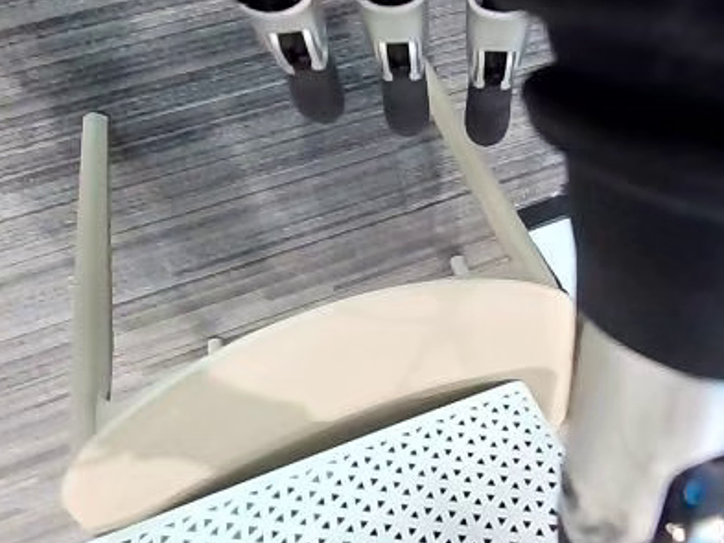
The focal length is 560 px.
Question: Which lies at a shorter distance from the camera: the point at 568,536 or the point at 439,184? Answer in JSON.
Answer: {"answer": "point at 568,536"}

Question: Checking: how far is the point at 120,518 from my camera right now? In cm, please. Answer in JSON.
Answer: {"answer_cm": 40.0}

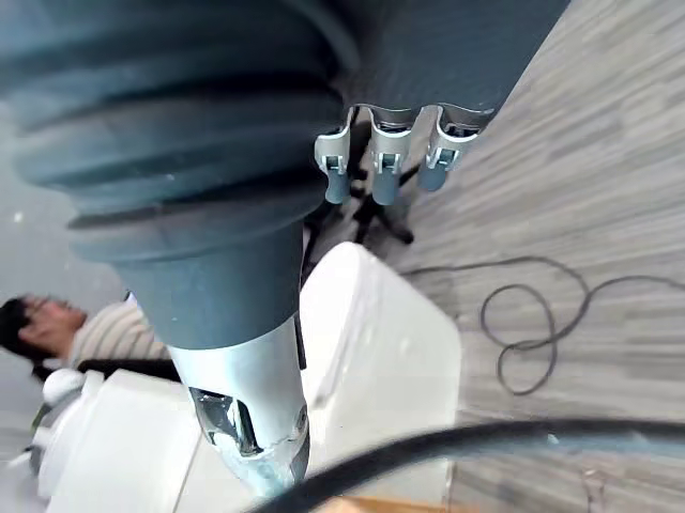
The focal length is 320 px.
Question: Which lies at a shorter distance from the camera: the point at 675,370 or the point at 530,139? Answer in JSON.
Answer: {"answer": "point at 675,370"}

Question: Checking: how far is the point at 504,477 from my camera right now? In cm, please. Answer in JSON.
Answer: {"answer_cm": 66.1}

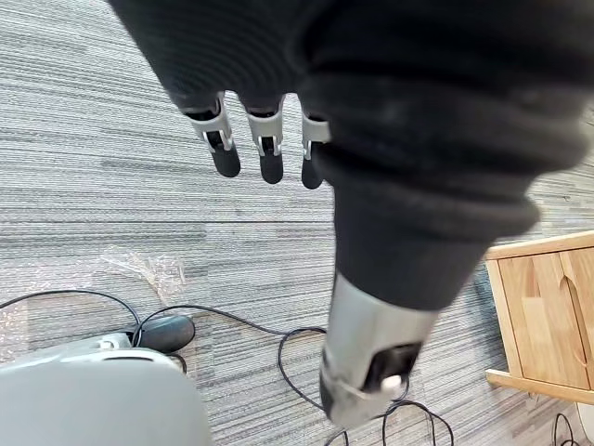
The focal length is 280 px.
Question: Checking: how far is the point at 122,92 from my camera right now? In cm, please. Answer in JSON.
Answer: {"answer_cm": 61.2}

